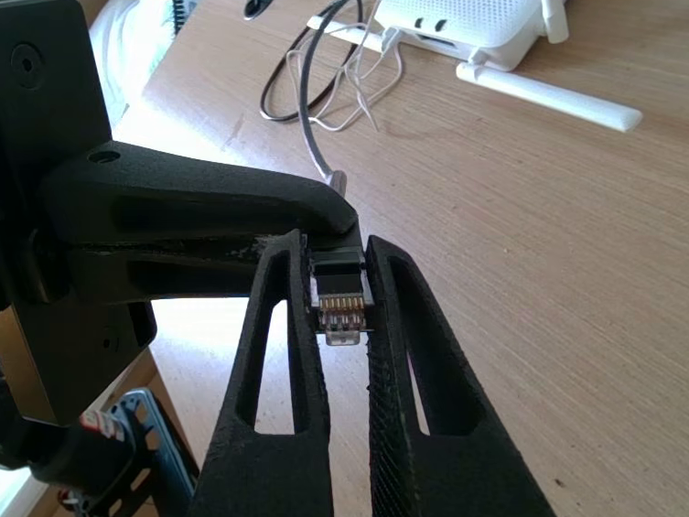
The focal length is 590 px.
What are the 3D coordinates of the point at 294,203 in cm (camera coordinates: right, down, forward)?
(-1.1, -1.2, 12.6)

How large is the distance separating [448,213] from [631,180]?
0.414 ft

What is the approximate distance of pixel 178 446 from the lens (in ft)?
1.961

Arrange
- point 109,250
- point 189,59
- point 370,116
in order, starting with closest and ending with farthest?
point 109,250 < point 370,116 < point 189,59

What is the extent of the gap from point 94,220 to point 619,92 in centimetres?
36.8

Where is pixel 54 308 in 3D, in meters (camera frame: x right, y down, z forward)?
(-0.078, 0.014, 0.151)

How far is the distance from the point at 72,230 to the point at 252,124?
0.639 meters

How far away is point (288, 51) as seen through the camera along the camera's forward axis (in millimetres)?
762

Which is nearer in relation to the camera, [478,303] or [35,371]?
[35,371]

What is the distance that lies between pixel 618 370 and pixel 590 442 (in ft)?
0.136

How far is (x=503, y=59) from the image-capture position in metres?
0.467

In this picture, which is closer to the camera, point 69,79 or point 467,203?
point 69,79

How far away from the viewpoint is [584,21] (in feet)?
1.449

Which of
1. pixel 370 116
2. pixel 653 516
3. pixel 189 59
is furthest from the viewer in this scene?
pixel 189 59

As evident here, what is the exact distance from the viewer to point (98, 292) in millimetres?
146

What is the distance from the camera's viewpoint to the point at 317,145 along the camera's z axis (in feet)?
2.024

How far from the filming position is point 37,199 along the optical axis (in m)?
0.138

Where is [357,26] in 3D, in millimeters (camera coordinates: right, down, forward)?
(12, -255, 657)

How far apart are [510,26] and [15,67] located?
1.326 ft

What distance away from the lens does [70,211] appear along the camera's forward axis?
0.442 feet

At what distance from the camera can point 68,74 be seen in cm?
14.7

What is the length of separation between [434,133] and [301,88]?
210 mm

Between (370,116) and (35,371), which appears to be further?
(370,116)
